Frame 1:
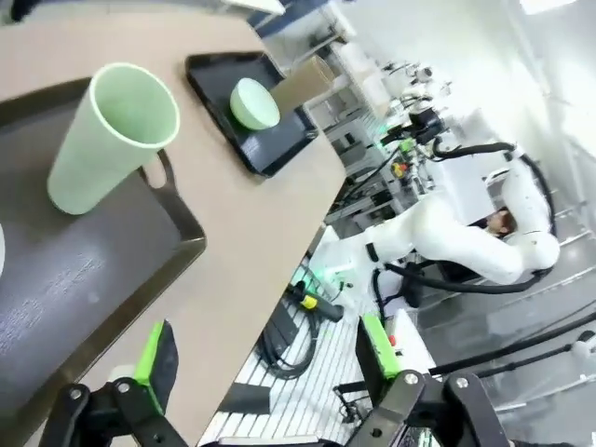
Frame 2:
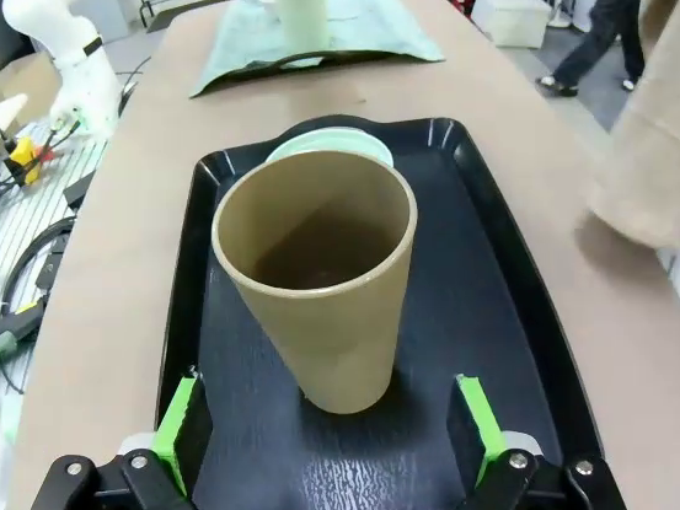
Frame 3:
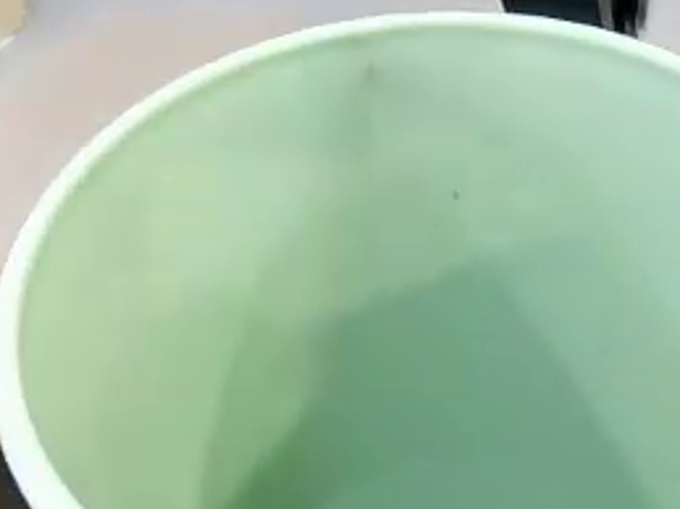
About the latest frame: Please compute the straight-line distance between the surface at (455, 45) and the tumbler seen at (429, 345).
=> It's about 4.6 centimetres.
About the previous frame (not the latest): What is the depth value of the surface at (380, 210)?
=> Depth: 21.9 centimetres.
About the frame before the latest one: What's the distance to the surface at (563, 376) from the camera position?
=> 27.1 centimetres from the camera.
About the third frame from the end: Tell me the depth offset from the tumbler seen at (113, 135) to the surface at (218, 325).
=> 22.1 centimetres more distance.
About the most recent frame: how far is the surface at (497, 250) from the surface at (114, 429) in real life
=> It's about 5.7 centimetres.
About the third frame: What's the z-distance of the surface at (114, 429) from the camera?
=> It's roughly 10.5 centimetres from the lens.
